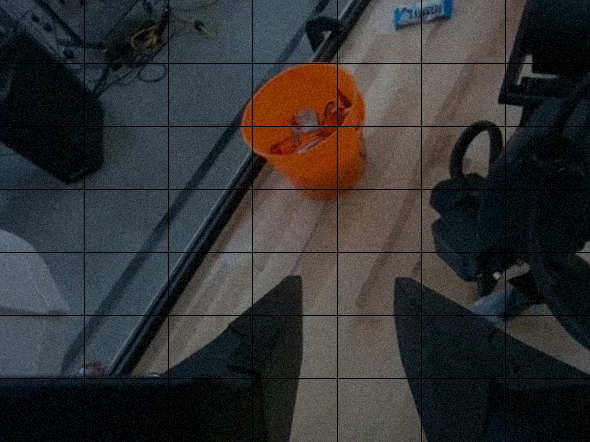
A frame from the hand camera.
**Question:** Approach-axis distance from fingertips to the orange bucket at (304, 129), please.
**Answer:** 42.1 centimeters

